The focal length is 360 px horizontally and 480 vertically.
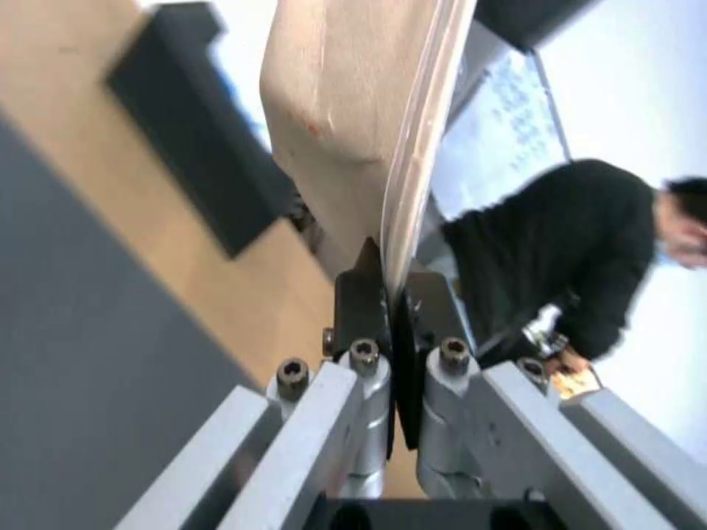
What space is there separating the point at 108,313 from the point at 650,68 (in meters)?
3.19

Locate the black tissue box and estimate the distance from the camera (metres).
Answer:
[192, 147], 0.365 metres

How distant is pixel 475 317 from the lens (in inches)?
43.33

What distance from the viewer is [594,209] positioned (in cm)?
100.2

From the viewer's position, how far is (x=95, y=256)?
291mm

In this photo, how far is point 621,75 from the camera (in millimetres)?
2386

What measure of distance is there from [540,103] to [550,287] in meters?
1.68

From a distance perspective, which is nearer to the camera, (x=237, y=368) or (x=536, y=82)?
(x=237, y=368)

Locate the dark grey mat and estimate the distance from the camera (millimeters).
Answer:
(88, 353), 258 millimeters

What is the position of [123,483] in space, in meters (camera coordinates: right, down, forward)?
(-0.158, 0.113, 0.246)

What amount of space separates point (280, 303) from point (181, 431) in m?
0.21

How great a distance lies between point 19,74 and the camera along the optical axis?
11.56 inches

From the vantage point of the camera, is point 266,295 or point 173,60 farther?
point 266,295

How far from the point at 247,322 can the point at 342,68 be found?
321 mm

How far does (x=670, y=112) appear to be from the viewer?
7.993 feet

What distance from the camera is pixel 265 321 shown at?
45.5 cm

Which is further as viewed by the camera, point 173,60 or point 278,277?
point 278,277

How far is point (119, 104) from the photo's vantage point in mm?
364

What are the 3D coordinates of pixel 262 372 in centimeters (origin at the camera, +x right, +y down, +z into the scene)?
(-10.2, 9.1, 41.3)

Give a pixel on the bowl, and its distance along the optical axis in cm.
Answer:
(347, 110), 14.6 cm
